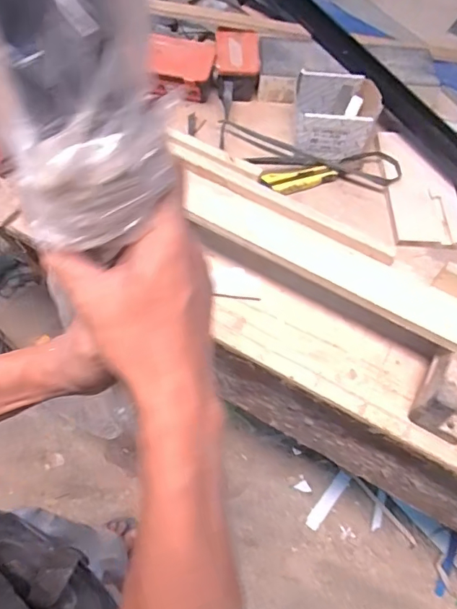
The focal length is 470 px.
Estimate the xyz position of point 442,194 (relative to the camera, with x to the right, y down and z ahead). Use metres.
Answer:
(0.356, -0.183, 0.793)

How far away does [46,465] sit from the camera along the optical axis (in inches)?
51.60

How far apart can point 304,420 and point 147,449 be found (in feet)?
1.970

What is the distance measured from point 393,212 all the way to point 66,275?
2.104 ft

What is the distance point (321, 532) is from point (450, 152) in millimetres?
993

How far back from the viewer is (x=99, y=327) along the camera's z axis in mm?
267

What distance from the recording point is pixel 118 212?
240 millimetres

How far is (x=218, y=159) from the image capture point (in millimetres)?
654

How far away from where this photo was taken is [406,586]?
3.994 ft

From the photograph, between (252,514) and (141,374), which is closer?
(141,374)

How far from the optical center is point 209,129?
873 millimetres

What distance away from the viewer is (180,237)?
264 millimetres

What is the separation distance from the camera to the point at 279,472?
1349 millimetres

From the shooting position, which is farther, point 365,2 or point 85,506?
point 85,506

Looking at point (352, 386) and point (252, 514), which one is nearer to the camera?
point (352, 386)

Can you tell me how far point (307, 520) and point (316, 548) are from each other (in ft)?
0.226

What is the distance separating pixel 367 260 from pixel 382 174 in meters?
0.260

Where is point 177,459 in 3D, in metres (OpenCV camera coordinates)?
(-0.027, 0.083, 0.252)

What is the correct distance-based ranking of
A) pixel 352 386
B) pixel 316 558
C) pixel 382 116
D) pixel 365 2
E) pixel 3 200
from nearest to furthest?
pixel 352 386 < pixel 3 200 < pixel 382 116 < pixel 365 2 < pixel 316 558

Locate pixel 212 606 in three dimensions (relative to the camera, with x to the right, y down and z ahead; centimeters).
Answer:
(-0.8, 15.2, 23.8)

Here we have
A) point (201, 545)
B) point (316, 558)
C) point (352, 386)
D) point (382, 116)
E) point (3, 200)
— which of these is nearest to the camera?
point (201, 545)

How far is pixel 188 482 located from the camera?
25.1cm

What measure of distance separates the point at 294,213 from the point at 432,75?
48.3cm
